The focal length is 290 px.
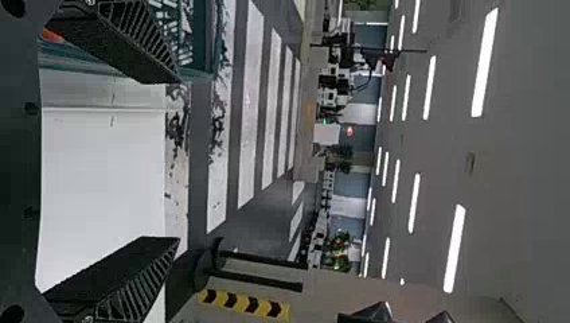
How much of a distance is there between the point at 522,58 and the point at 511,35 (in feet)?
1.29

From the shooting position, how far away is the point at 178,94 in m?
1.93

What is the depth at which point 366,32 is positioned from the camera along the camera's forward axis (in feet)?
46.89

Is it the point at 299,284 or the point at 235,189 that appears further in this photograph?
the point at 235,189

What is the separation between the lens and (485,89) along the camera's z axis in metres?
3.45

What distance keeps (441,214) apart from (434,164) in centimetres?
100.0

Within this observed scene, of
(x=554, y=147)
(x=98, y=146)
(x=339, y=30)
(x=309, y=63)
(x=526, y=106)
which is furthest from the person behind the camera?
(x=339, y=30)

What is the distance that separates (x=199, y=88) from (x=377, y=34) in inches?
557.17

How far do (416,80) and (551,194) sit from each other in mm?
5587

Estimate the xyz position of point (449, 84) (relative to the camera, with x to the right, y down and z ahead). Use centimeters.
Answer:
(271.1, -125.4, 477.3)

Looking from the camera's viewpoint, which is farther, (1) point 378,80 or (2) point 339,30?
(1) point 378,80

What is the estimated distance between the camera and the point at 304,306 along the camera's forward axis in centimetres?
246.9

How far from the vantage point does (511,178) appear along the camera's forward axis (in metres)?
2.74

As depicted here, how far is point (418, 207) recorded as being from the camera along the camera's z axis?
5.84m

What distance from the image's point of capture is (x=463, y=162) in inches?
153.92

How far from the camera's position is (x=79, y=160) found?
0.41m

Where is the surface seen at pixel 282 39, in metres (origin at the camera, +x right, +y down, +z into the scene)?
(-0.033, -1.862, 4.497)
